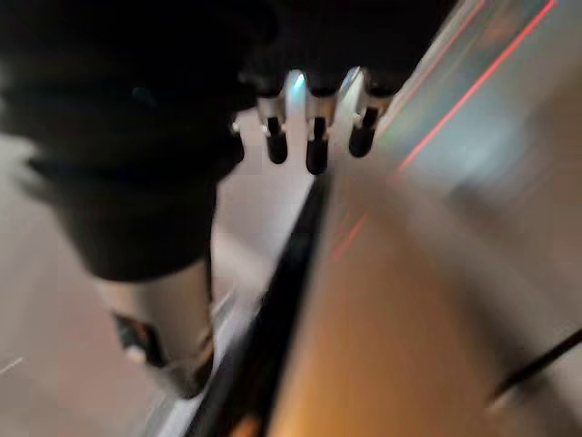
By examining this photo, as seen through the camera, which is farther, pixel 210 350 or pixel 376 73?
pixel 210 350

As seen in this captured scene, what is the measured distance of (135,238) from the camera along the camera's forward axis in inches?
2.91

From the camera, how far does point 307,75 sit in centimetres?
11.0

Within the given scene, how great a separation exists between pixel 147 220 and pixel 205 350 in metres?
0.091

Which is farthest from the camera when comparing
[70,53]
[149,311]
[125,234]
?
[149,311]

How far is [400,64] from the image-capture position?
6.9cm

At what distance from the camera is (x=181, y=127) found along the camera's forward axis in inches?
2.46

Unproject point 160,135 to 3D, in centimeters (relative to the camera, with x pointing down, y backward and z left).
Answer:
(-2.1, -6.1, 2.5)

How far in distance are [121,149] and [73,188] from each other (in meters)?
0.015

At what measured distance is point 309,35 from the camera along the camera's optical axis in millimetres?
61

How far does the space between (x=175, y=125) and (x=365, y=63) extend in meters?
0.046

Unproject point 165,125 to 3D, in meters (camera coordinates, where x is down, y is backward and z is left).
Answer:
(-0.022, -0.060, 0.024)

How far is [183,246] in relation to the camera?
9.7 centimetres

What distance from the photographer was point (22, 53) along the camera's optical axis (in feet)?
0.159

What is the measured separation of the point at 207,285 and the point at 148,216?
0.059 metres

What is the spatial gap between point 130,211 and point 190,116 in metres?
0.026

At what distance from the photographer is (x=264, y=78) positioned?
6.9 centimetres

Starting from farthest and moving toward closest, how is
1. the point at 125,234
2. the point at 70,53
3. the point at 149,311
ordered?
the point at 149,311
the point at 125,234
the point at 70,53

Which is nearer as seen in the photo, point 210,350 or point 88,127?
point 88,127

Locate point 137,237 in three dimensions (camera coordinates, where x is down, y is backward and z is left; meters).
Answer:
(0.001, -0.073, 0.036)

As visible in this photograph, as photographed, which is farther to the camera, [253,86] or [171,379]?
[171,379]

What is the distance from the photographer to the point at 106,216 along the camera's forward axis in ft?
0.221

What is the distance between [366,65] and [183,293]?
96 millimetres
